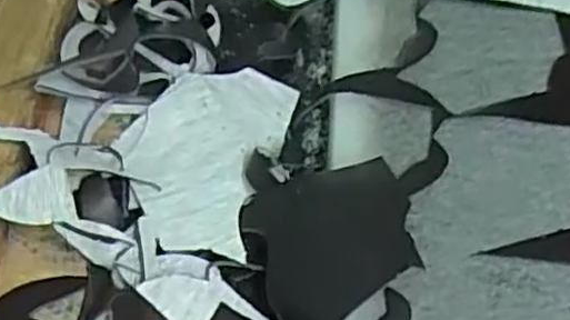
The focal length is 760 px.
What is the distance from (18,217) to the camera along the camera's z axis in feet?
1.381

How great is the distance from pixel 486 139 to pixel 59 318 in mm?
296

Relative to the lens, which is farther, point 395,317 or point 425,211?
point 425,211

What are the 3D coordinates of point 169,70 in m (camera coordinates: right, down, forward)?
(-0.080, -0.062, 0.528)

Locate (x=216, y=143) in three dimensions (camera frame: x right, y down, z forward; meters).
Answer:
(-0.047, -0.011, 0.516)

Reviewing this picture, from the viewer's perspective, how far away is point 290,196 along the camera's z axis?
1.569 feet

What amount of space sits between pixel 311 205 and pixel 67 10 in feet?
0.743

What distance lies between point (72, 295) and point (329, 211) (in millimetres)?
161

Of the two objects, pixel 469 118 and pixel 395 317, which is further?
pixel 469 118

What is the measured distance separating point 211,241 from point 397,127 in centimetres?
14.9

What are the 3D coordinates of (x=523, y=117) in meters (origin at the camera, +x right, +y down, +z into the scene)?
(0.164, -0.029, 0.533)

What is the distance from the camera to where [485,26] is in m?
0.578

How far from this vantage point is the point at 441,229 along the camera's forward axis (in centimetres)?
46.9

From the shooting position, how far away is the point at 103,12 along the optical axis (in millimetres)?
540

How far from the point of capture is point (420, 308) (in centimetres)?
43.7

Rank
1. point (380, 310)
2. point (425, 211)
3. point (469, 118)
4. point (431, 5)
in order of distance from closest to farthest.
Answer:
point (380, 310) < point (425, 211) < point (469, 118) < point (431, 5)

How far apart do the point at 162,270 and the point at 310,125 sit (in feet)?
0.558

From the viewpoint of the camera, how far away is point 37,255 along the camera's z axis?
44.9 centimetres

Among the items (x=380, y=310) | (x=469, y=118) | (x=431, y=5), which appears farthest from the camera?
(x=431, y=5)

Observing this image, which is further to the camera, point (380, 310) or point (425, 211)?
point (425, 211)

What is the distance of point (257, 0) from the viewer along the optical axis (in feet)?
2.069

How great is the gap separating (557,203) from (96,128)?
0.301 m

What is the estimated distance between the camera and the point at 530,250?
466 millimetres
